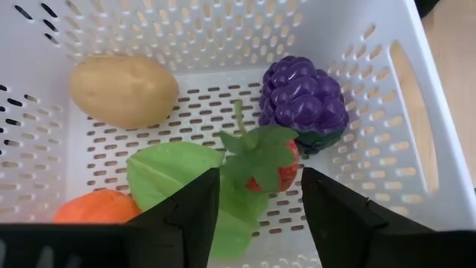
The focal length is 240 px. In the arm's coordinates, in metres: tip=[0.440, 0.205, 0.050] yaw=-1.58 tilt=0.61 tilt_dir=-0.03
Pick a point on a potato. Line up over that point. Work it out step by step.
Potato: at (125, 91)
Where the gripper would land: (261, 178)
Gap right in the image ≈ -0.072 m
Gap up in the image ≈ 0.048 m
Image right, in the arm's axes = (cos(yaw), sin(yaw)) = (cos(-1.58), sin(-1.58)) = (-0.009, -1.000)
Image up, in the arm's axes = (-sin(yaw), cos(yaw)) = (1.000, -0.009)
Move = gap right * image right + gap up * image up = -0.072 * (-0.009, -1.000) + 0.048 * (1.000, -0.009) = (0.049, 0.072) m
Target = tip + move = (0.440, 0.205) + (0.049, 0.072) = (0.489, 0.277) m
Distance to move = sqrt(0.049^2 + 0.072^2) = 0.087 m
Lined up to begin with (within 0.02 m)? 0.087 >= 0.02, so no
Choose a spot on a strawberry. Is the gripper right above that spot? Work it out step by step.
Strawberry: at (271, 161)
Where the gripper would land: (261, 178)
Gap right in the image ≈ 0.005 m
Gap up in the image ≈ 0.007 m
Image right, in the arm's axes = (cos(yaw), sin(yaw)) = (cos(-1.58), sin(-1.58)) = (-0.009, -1.000)
Image up, in the arm's axes = (-sin(yaw), cos(yaw)) = (1.000, -0.009)
Move = gap right * image right + gap up * image up = 0.005 * (-0.009, -1.000) + 0.007 * (1.000, -0.009) = (0.007, -0.005) m
Target = tip + move = (0.440, 0.205) + (0.007, -0.005) = (0.447, 0.200) m
Distance to move = sqrt(0.007^2 + (-0.005)^2) = 0.009 m
Lined up (within 0.02 m)? 0.009 < 0.02, so yes
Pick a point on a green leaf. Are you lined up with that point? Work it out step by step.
Green leaf: at (171, 173)
Where the gripper would land: (261, 178)
Gap right in the image ≈ -0.045 m
Gap up in the image ≈ 0.004 m
Image right, in the arm's axes = (cos(yaw), sin(yaw)) = (cos(-1.58), sin(-1.58)) = (-0.009, -1.000)
Image up, in the arm's axes = (-sin(yaw), cos(yaw)) = (1.000, -0.009)
Move = gap right * image right + gap up * image up = -0.045 * (-0.009, -1.000) + 0.004 * (1.000, -0.009) = (0.004, 0.045) m
Target = tip + move = (0.440, 0.205) + (0.004, 0.045) = (0.444, 0.250) m
Distance to move = sqrt(0.004^2 + 0.045^2) = 0.045 m
Lined up (within 0.02 m)? 0.045 >= 0.02, so no
